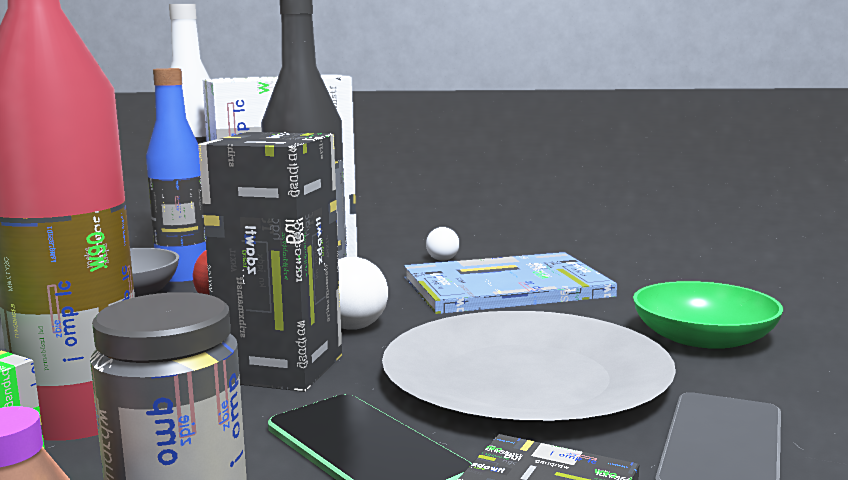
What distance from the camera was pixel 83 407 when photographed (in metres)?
0.58

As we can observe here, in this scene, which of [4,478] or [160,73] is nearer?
[4,478]

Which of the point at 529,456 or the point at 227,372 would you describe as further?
the point at 529,456

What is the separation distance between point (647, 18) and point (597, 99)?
0.69 meters

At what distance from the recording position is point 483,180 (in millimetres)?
1560

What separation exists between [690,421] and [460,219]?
2.271ft

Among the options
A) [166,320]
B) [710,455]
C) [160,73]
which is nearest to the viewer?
[166,320]

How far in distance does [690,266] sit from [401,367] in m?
0.46

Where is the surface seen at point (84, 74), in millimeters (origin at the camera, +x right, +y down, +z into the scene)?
(-219, -107, 550)

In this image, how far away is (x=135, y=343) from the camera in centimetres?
38.4

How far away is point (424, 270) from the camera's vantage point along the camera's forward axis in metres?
0.93

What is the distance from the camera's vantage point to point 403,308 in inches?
33.40

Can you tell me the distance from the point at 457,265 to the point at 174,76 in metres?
0.37

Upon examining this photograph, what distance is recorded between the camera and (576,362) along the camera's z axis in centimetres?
69.5

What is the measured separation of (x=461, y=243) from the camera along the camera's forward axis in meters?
1.10

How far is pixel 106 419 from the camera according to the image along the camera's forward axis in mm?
398

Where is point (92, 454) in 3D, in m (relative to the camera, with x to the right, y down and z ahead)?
(-0.218, 0.141, 0.562)
